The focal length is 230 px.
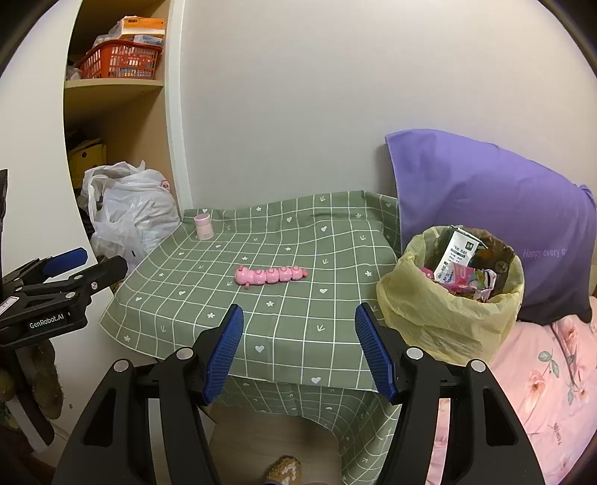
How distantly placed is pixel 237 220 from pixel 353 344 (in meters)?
0.49

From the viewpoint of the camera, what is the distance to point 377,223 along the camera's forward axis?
56.7cm

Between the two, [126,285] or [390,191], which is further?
[390,191]

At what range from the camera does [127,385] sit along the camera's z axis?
5.1 centimetres

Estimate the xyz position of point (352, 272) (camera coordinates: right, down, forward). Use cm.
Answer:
(11.4, 4.6, 48.1)

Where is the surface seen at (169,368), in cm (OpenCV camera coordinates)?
(-4.5, 4.1, 6.4)

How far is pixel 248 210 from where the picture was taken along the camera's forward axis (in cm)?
66.7

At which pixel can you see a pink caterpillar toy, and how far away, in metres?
(271, 275), 0.455 metres

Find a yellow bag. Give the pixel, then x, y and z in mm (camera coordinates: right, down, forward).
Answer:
(449, 299), at (192, 61, 243)

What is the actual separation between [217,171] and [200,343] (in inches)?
25.48

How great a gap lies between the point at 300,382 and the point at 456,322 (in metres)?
0.26

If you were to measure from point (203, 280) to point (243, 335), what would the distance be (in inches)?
7.34

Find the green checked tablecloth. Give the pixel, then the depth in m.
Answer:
(291, 336), 0.347 m

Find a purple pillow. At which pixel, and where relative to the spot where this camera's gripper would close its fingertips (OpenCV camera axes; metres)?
[492,209], offset (0.483, -0.140, 0.287)

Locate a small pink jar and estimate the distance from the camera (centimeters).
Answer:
(203, 227), 62.6 centimeters

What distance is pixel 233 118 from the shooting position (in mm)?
545

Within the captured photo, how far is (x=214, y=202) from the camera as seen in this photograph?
0.69 m

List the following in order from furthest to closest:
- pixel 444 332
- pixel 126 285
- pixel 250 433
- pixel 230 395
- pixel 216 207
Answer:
pixel 250 433
pixel 216 207
pixel 230 395
pixel 126 285
pixel 444 332

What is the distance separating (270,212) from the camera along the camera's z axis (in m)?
0.66

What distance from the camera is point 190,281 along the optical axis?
46.9cm

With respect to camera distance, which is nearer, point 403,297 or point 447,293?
point 447,293

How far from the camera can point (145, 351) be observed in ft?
1.18
